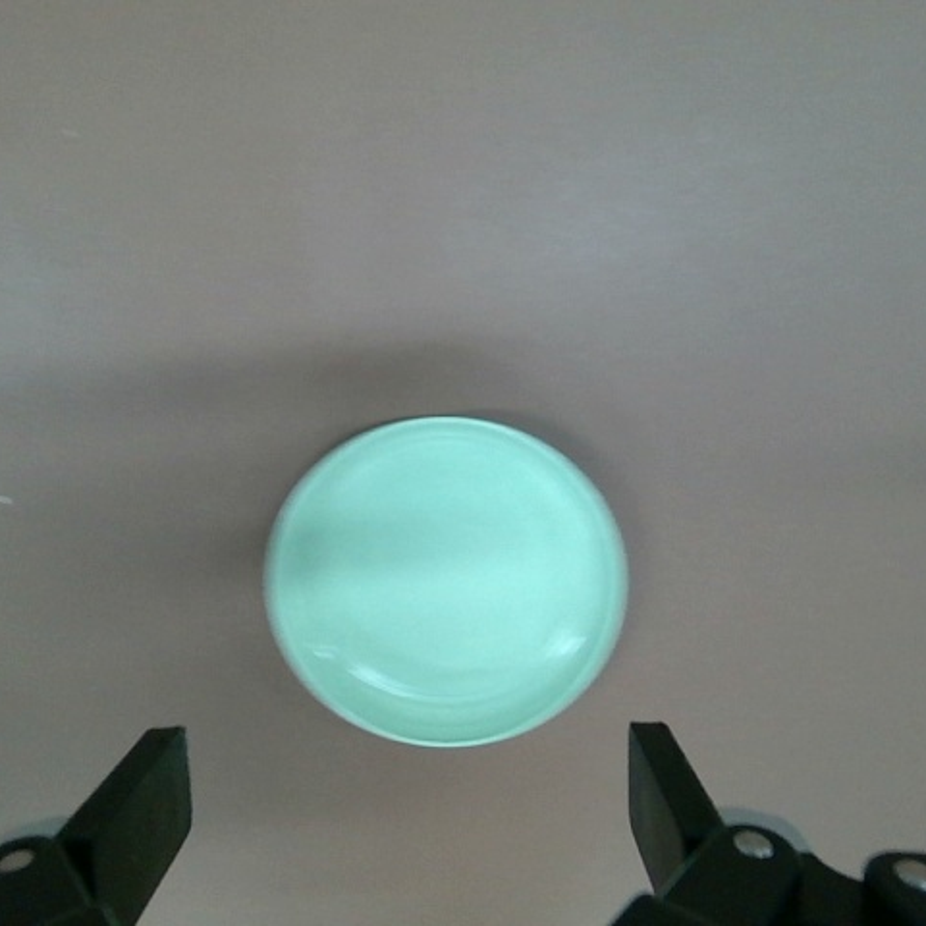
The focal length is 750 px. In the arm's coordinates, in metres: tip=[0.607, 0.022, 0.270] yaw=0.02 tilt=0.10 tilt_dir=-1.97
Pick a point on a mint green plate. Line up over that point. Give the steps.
Mint green plate: at (446, 579)
Where the gripper would land: (453, 474)
Gap right in the image ≈ -0.005 m
Gap up in the image ≈ -0.063 m
Image right, in the arm's axes = (cos(yaw), sin(yaw)) = (cos(0.02), sin(0.02)) = (1.000, 0.020)
Image up, in the arm's axes = (-sin(yaw), cos(yaw)) = (-0.020, 1.000)
Move = gap right × image right + gap up × image up = -0.005 × (1.000, 0.020) + (-0.063) × (-0.020, 1.000) = (-0.004, -0.063) m
Goal = tip + move = (0.607, 0.022) + (-0.004, -0.063) = (0.603, -0.041) m
Distance to move = √((-0.004)² + (-0.063)²) = 0.063 m
Lined up already (within 0.02 m)? 0.063 ≥ 0.02, so no
